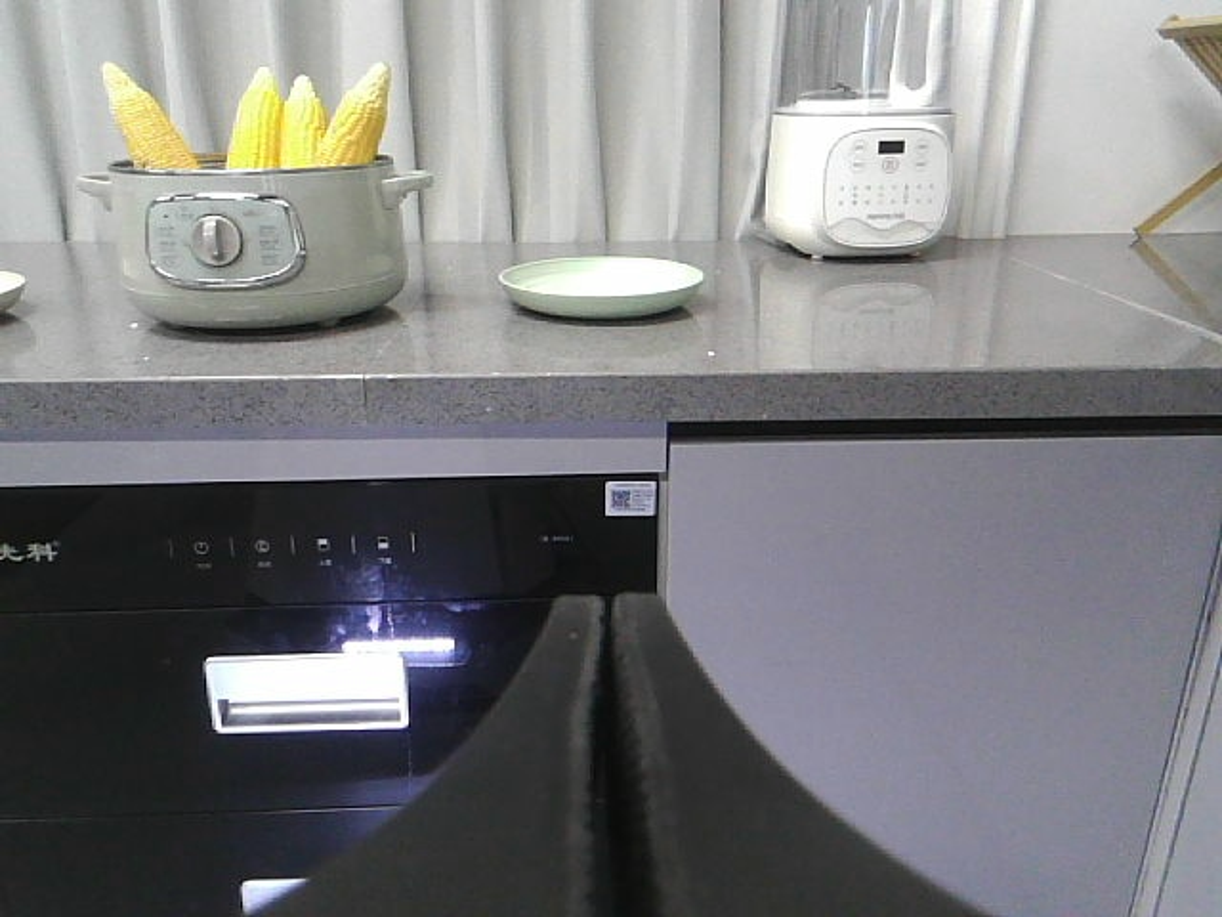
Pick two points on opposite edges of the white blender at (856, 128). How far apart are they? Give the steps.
Real size ≈ 21.3 cm
Endpoints: (772, 128), (951, 128)
Size in pixels = 951 - 772 = 179 px
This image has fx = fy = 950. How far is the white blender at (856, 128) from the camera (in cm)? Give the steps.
Distance = focal length * real size / size in pixels = 950 * 21.3 / 179 = 113.0 cm
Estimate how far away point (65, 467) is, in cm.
74.3
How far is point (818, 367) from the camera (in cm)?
74.0
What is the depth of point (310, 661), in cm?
81.8
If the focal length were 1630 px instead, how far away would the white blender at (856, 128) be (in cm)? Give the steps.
Distance = focal length * real size / size in pixels = 1630 * 21.3 / 179 = 194.0 cm
